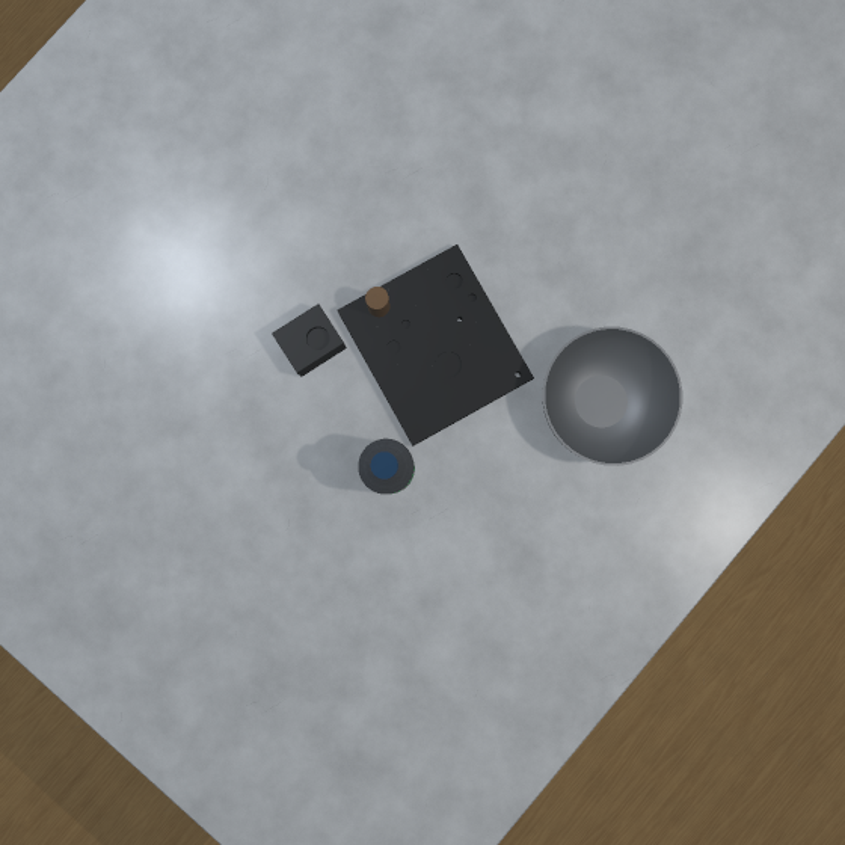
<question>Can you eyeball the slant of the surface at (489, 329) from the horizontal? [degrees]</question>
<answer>0</answer>
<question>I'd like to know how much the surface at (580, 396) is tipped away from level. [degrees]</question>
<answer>3</answer>
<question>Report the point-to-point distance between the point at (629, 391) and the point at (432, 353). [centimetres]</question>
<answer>25.4</answer>
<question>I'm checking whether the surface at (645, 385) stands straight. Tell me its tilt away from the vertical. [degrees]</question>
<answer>46</answer>
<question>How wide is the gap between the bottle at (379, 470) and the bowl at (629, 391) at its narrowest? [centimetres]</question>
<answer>16.6</answer>
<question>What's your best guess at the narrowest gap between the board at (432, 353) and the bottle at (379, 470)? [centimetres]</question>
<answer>0.8</answer>
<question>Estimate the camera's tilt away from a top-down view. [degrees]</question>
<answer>4</answer>
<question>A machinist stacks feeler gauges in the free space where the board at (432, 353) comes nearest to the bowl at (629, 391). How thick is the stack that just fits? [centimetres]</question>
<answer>2.3</answer>
